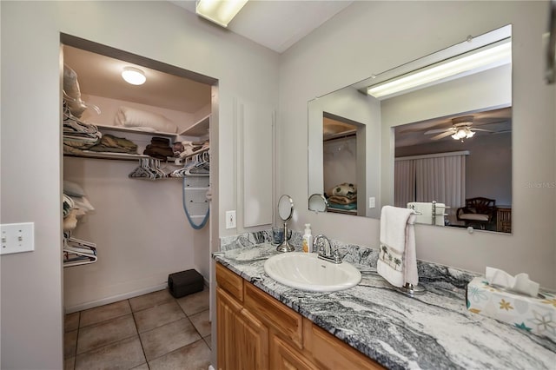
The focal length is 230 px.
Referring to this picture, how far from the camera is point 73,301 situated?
2385 millimetres

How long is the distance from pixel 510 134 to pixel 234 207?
1.46 meters

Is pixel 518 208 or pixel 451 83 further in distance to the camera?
pixel 451 83

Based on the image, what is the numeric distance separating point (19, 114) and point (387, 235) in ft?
5.66

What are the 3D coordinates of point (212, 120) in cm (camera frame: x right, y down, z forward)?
(-47, -47, 164)

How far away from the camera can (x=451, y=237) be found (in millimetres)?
1001

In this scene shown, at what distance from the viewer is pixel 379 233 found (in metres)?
1.25

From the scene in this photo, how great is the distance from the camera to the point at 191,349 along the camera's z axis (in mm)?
1859

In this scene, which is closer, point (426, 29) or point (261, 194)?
point (426, 29)

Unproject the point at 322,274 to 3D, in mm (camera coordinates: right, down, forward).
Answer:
(256, 509, 1299)

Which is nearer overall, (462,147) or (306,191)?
(462,147)

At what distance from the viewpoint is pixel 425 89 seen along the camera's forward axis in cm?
110

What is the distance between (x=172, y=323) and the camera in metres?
2.19

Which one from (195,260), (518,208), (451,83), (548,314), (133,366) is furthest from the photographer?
(195,260)

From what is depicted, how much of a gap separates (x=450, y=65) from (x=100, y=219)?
328cm

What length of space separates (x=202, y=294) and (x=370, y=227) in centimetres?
231

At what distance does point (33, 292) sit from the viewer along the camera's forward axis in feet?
3.29

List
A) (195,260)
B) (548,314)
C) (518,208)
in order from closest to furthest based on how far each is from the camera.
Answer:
(548,314)
(518,208)
(195,260)

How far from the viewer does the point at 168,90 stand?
2492mm

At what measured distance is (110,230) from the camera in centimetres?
260

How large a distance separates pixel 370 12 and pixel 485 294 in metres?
1.46

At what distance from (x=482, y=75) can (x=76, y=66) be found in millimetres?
2856

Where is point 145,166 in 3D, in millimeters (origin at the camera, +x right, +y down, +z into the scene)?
(-1518, -214, 2602)
